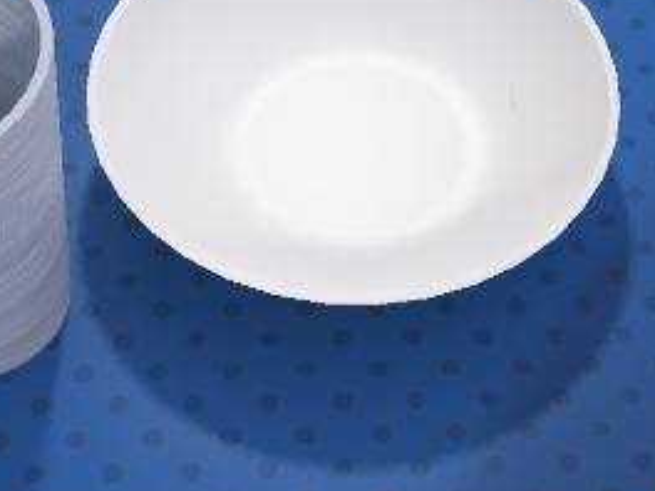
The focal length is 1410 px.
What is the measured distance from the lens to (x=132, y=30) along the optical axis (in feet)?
1.58

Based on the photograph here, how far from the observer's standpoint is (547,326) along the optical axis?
449 millimetres

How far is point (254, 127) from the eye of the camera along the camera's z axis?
0.49 meters

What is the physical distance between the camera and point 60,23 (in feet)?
1.72

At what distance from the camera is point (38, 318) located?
1.409 feet

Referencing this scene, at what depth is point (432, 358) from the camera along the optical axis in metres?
0.44

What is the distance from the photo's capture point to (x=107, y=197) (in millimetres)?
479

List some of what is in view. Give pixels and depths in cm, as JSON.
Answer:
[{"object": "bowl", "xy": [353, 102], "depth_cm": 49.8}]
